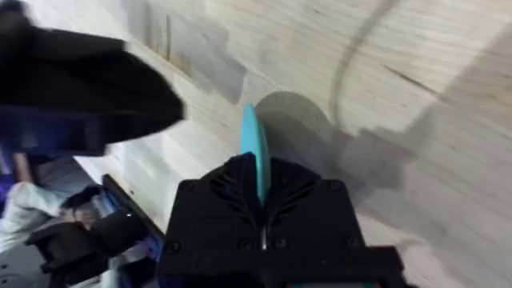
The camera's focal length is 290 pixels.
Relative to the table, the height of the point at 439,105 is 0.0 centimeters.
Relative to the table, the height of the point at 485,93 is 0.0 centimeters.
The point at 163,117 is 7.5 centimeters above the table.
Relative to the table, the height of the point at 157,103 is 7.3 centimeters.
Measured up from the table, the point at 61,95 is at 12.6 centimeters.
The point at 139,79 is 7.3 centimeters above the table.
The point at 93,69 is 9.6 centimeters above the table.
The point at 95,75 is 9.8 centimeters above the table.
